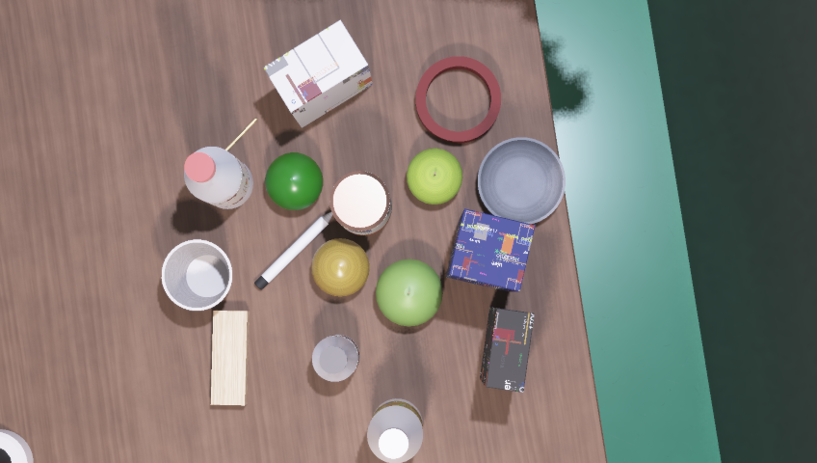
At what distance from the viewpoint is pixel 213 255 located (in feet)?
5.820

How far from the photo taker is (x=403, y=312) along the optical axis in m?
1.715

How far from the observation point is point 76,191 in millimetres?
1789

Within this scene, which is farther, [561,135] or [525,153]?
[561,135]

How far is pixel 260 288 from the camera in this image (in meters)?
1.772

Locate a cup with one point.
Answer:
(197,275)

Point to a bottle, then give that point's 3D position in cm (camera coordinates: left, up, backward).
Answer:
(395, 431), at (1.3, -20.2, -154.4)

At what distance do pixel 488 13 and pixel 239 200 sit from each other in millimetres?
366

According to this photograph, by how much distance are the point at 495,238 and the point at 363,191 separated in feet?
0.555

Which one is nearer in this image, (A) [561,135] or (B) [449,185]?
(B) [449,185]

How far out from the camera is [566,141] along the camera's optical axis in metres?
2.563

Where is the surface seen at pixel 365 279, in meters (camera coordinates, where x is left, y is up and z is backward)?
(0.049, -0.054, -1.740)

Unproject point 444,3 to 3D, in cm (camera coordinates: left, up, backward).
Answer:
(-4.2, 26.8, -179.5)

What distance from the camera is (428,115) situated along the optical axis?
5.792 feet

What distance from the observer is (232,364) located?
1754 mm

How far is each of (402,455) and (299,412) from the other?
207 mm

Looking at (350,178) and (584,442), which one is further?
(584,442)

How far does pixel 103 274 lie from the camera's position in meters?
1.785

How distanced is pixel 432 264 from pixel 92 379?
1.373 feet
